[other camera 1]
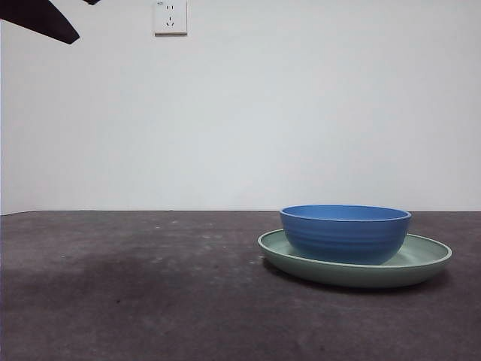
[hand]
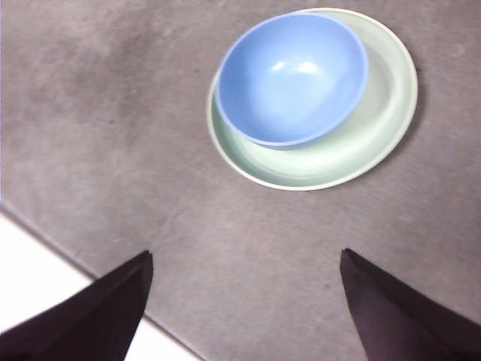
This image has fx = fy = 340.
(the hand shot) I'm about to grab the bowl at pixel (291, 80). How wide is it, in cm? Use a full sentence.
Edge to edge, the bowl at pixel (291, 80) spans 13.7 centimeters.

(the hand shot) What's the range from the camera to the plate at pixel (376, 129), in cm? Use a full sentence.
The camera sees the plate at pixel (376, 129) at a depth of 32.7 centimeters.

